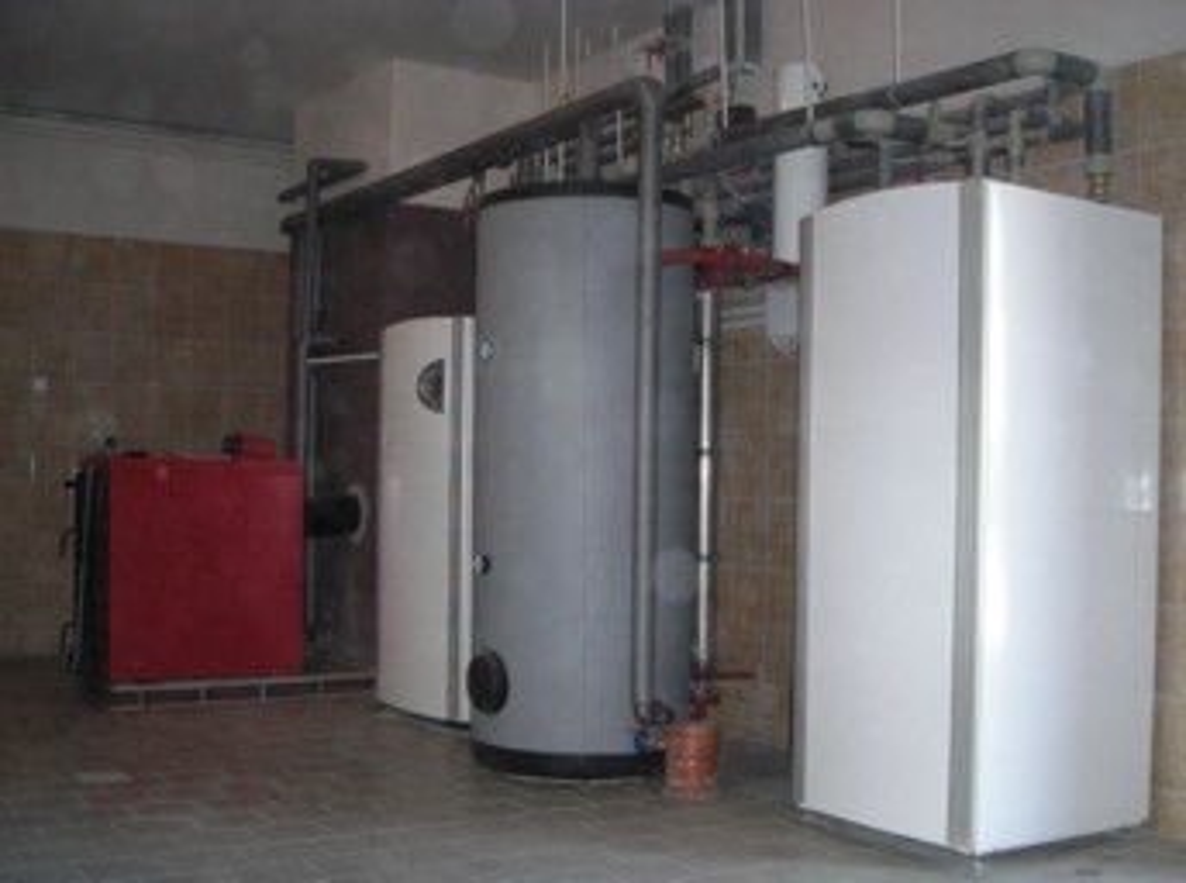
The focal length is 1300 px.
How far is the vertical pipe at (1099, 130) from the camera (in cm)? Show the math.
Edge pixels: (1098, 77), (1097, 200)
Physical span ≈ 36.4 cm
Span in the image = √((1098 − 1097)² + (200 − 77)²) = 123 px
Depth = focal length × physical span ÷ span in the image = 1300 × 36.4 ÷ 123 = 384.7 cm
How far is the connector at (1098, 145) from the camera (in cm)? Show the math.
Edge pixels: (1100, 75), (1100, 201)
Physical span ≈ 37.1 cm
Span in the image = 201 − 75 = 126 px
Depth = focal length × physical span ÷ span in the image = 1300 × 37.1 ÷ 126 = 382.8 cm
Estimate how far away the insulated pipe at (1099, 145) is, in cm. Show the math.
Edge pixels: (1099, 75), (1099, 200)
Physical span ≈ 37.1 cm
Span in the image = 200 − 75 = 125 px
Depth = focal length × physical span ÷ span in the image = 1300 × 37.1 ÷ 125 = 385.8 cm
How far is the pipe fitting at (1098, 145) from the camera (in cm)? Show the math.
Edge pixels: (1098, 77), (1097, 200)
Physical span ≈ 36.4 cm
Span in the image = √((1098 − 1097)² + (200 − 77)²) = 123 px
Depth = focal length × physical span ÷ span in the image = 1300 × 36.4 ÷ 123 = 384.7 cm
